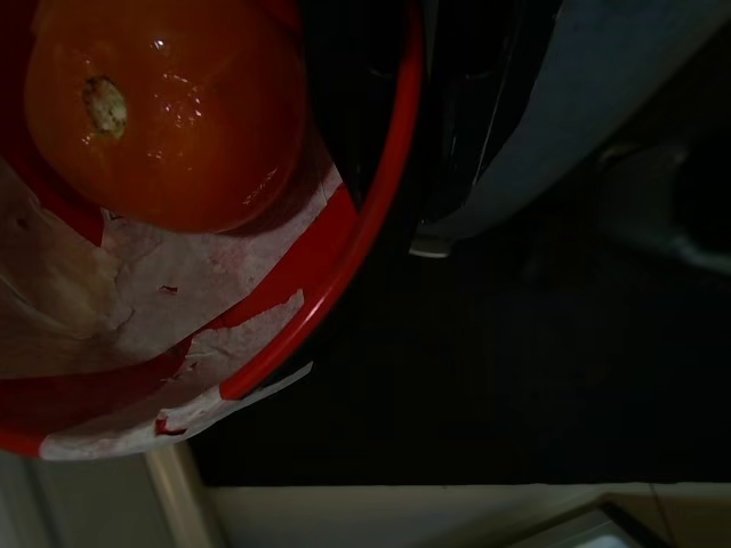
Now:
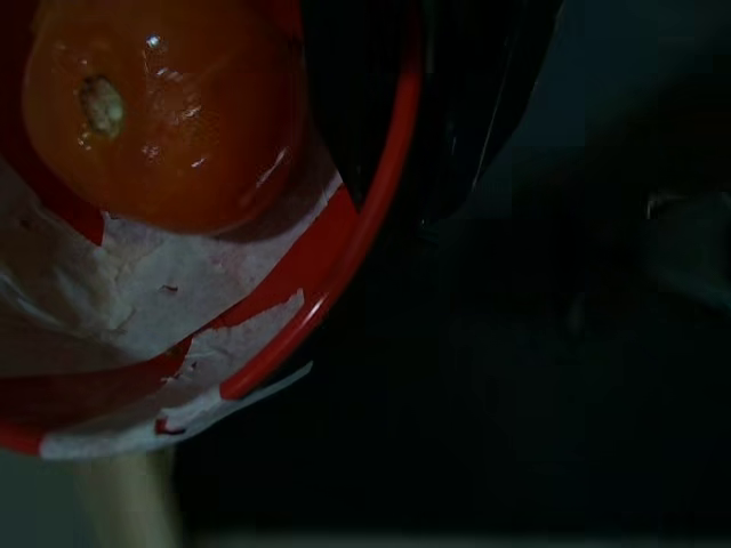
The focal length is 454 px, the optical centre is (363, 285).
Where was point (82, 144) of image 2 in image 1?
moved
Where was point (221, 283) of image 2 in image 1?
moved
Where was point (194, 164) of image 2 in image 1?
moved
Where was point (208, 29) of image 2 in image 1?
moved
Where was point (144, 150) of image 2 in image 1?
moved
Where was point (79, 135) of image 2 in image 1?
moved
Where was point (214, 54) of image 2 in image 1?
moved
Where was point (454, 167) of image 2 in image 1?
on the gripper
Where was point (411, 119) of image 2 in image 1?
on the gripper
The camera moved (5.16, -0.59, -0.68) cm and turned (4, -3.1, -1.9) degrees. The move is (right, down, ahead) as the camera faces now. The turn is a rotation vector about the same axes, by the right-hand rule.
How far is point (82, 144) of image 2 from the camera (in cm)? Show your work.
In image 1: it moved, so can't triangulate
Depth: about 9.9 cm
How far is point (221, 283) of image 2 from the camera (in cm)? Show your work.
In image 1: it moved, so can't triangulate
Depth: about 13.0 cm
